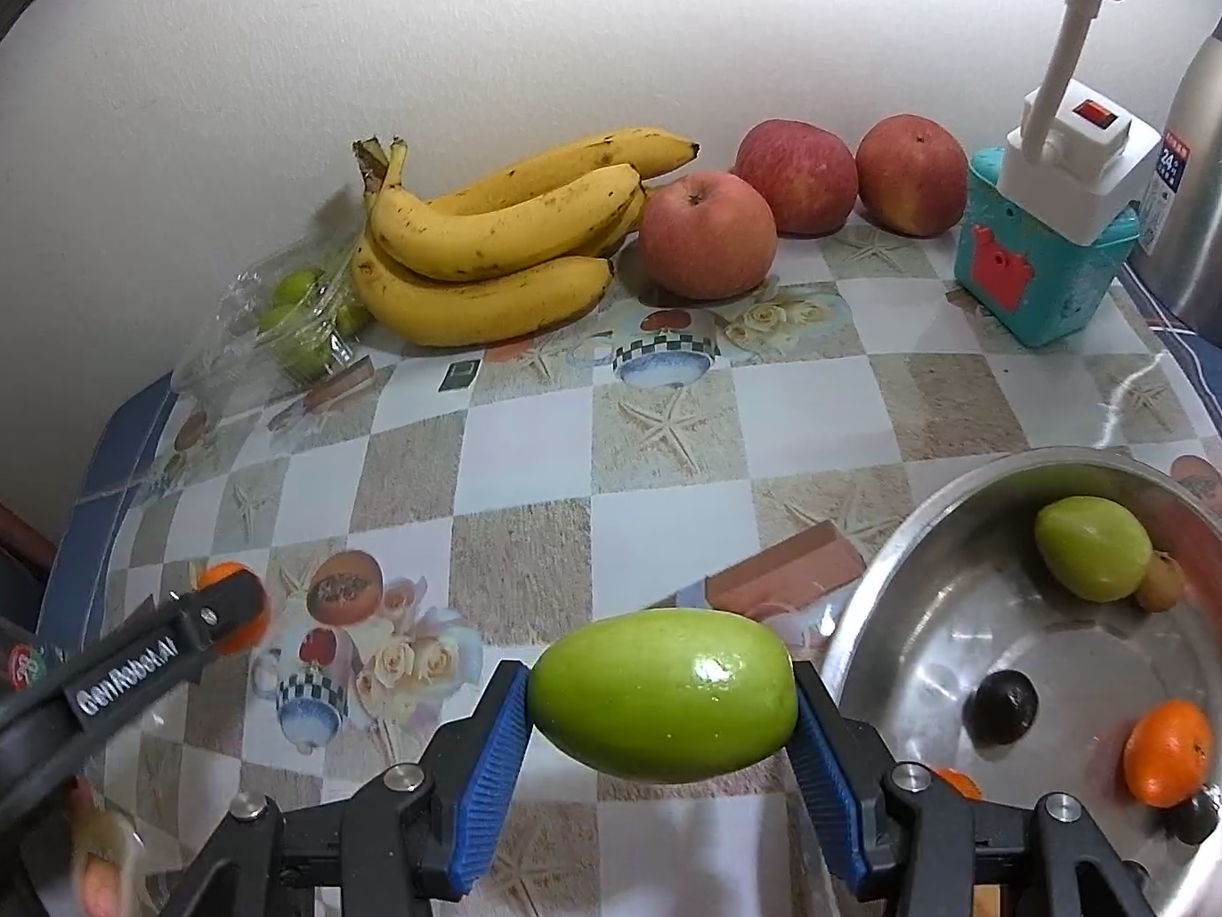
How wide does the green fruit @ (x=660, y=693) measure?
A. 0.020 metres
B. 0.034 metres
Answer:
B. 0.034 metres
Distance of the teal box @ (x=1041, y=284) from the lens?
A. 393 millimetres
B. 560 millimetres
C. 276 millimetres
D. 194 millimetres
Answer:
D. 194 millimetres
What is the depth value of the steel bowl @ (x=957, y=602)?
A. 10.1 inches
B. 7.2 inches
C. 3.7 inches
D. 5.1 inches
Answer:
B. 7.2 inches
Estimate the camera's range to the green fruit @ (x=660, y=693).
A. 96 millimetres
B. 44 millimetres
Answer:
A. 96 millimetres
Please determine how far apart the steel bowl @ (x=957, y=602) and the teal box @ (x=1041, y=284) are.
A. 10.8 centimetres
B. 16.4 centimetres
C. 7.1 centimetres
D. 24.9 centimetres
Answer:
B. 16.4 centimetres
